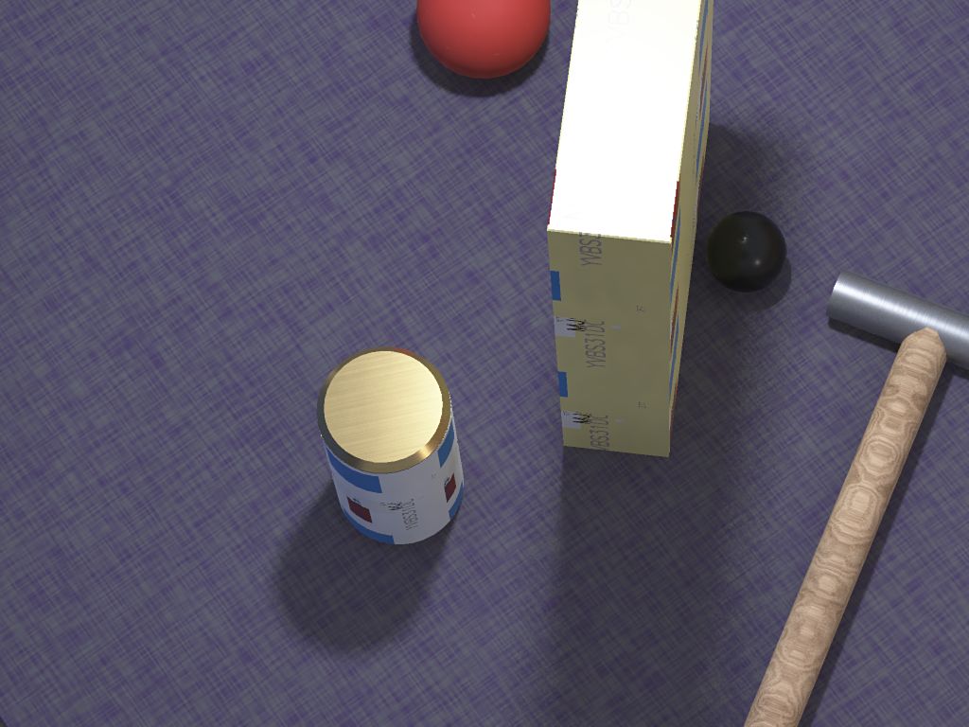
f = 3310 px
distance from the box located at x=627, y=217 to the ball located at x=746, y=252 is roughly 0.27 metres
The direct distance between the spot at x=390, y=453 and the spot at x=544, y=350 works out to 0.17 metres.
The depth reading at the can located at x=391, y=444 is 1.61 metres.
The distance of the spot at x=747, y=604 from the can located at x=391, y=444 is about 0.22 metres.
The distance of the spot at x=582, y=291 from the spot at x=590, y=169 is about 0.07 metres.
